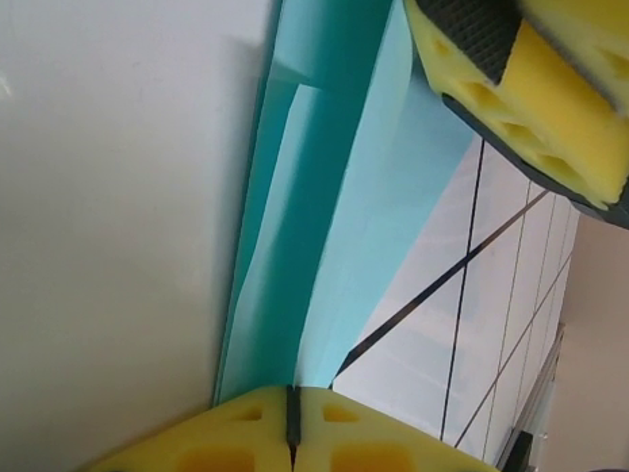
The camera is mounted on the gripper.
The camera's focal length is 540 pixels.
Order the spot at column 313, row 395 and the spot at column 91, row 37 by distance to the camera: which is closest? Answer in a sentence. The closer one is the spot at column 91, row 37.
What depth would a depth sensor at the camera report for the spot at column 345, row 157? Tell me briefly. 0.085m.
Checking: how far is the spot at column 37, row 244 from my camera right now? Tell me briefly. Looks like 0.054m.
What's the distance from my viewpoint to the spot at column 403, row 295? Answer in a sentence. I'd estimate 0.153m.
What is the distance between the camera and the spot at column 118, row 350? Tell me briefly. Around 0.067m.
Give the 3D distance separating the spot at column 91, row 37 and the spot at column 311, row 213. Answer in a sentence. It comes to 0.043m.
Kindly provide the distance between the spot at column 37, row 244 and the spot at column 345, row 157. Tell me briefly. About 0.048m.
